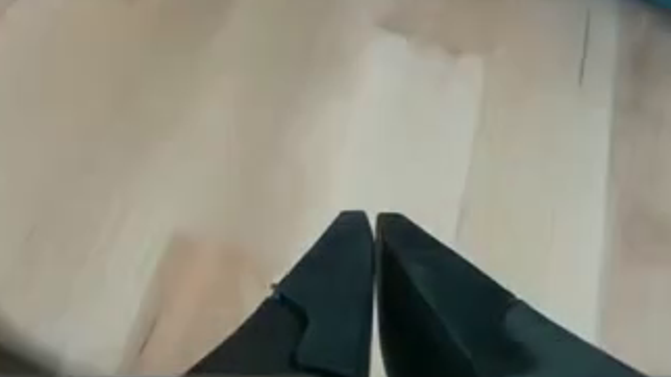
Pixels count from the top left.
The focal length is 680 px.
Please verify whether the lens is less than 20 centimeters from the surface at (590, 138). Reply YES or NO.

NO

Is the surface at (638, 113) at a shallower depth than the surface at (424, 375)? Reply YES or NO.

NO

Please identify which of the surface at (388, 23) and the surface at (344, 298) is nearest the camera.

the surface at (344, 298)

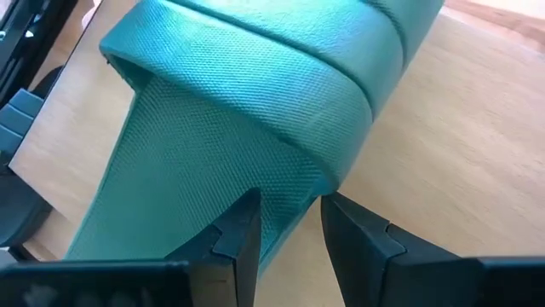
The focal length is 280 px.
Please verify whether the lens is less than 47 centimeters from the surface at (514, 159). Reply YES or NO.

YES

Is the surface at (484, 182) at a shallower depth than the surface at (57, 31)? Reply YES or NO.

YES

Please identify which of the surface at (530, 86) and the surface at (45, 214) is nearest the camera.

the surface at (530, 86)

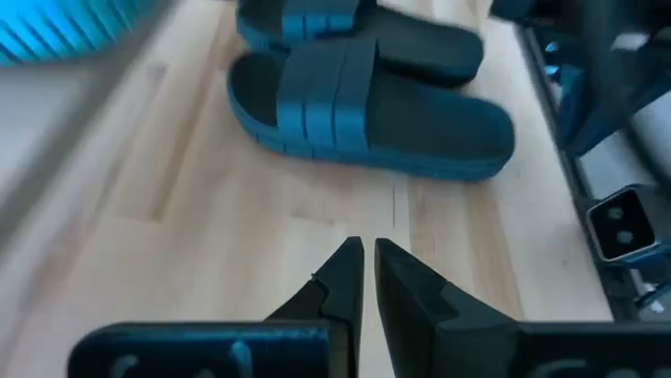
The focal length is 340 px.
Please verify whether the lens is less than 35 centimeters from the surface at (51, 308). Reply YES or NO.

YES

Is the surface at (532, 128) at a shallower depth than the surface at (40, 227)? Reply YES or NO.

NO

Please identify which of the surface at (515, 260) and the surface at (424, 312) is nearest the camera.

the surface at (424, 312)

